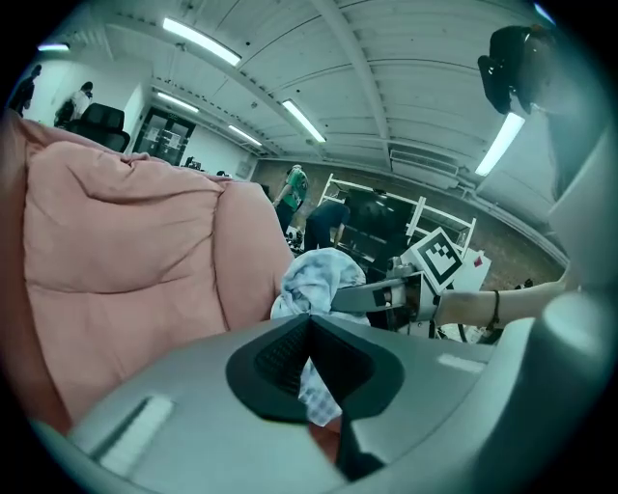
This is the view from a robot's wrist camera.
From the viewpoint of this photo, point [416, 164] is 222.0 cm away.
Point [406, 260] lies at roughly 18.3 cm from the camera.
Seen from the camera, point [181, 297] lies at a depth of 21.0 cm.
Point [394, 192] appears at a camera distance of 307.6 cm.
Comparing point [337, 292] with point [259, 238], the object at greater depth is point [259, 238].
A string stretched from point [406, 260] to point [432, 151] would measure 326.7 cm.
